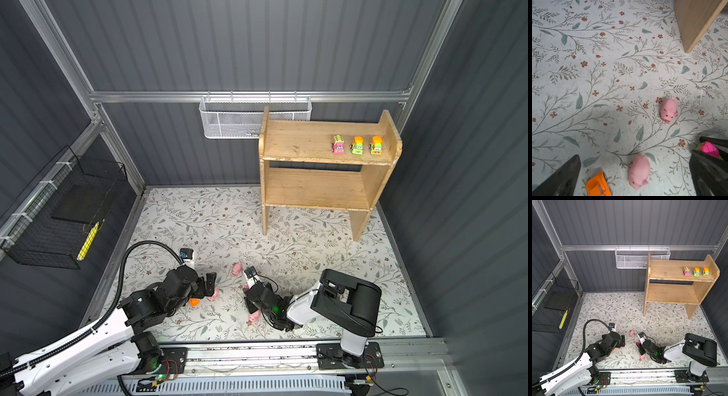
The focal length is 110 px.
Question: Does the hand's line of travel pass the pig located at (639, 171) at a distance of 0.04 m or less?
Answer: No.

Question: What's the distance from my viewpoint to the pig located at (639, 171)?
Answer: 0.178 m.

